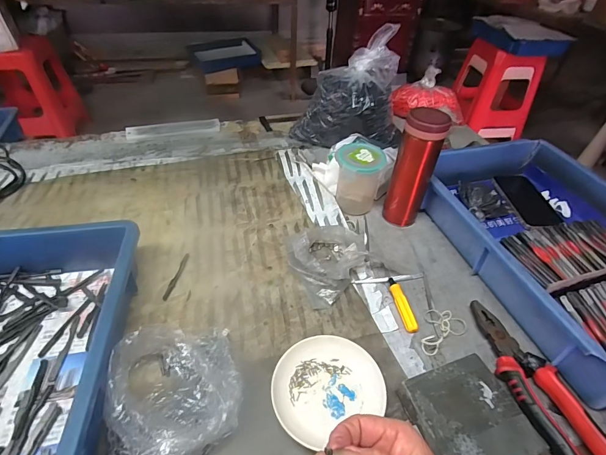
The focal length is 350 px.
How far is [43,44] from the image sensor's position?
1731mm

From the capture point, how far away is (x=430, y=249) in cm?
56.7

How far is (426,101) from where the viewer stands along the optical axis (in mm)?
839

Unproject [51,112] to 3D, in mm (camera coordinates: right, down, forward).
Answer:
(-1218, -558, 1701)

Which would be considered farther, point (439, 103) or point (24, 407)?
point (439, 103)

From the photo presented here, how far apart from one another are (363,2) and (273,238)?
248.1cm

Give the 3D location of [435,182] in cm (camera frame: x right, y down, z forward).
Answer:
(21.2, -7.2, 56.2)

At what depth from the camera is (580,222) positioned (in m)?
0.593

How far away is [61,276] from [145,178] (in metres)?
0.239

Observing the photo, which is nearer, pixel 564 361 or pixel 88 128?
pixel 564 361

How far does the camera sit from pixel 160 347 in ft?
1.307

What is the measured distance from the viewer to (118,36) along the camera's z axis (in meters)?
2.367

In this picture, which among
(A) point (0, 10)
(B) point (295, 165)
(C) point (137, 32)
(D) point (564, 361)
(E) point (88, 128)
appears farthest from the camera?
(C) point (137, 32)

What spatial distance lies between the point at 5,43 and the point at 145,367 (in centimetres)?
184.4

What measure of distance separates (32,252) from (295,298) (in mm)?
353

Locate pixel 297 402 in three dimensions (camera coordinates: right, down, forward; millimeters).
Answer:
(-6, 186, 375)

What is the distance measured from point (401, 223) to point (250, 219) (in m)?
0.259

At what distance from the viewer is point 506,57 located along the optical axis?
1.887m

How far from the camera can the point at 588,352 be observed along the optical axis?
0.361m

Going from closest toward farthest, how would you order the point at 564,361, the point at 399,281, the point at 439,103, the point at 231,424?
the point at 231,424 → the point at 564,361 → the point at 399,281 → the point at 439,103

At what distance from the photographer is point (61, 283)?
46.9 centimetres

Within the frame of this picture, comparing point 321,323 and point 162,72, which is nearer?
point 321,323

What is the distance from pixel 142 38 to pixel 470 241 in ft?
8.738
